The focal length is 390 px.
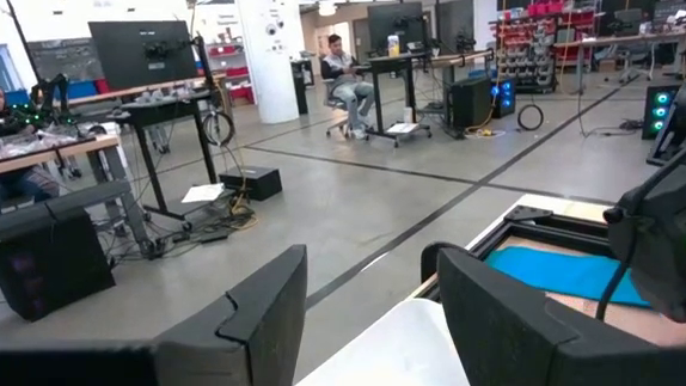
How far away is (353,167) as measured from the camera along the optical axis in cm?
358.5

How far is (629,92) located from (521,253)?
5.262 meters

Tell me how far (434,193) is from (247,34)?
3.402 m

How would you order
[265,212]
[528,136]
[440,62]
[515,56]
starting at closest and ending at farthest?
[265,212] → [528,136] → [440,62] → [515,56]

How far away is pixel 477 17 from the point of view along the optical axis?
16.251ft

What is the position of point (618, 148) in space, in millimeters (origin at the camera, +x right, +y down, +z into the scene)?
(2194, -352, 3087)

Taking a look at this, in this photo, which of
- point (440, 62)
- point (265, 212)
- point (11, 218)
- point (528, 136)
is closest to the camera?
point (11, 218)

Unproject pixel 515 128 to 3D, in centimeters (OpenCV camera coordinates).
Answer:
(176.1, -65.8, 396.4)

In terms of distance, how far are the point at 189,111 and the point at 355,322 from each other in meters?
1.997

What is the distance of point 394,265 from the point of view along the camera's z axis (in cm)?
204.8

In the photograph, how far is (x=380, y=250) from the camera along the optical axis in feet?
7.281

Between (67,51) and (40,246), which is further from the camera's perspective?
(67,51)

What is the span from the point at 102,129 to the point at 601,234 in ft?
8.722

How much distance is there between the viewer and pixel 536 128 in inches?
152.48

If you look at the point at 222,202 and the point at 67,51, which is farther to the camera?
the point at 67,51

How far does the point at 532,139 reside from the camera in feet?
11.820

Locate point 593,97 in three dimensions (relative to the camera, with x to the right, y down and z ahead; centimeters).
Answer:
(296.8, -113.4, 459.5)

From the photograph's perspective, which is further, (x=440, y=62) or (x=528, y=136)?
(x=440, y=62)

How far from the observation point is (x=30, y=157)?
1936 mm

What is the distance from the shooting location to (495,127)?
4104 mm

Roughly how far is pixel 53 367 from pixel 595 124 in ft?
14.546

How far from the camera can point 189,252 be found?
2519 millimetres

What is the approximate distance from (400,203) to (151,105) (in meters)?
1.848
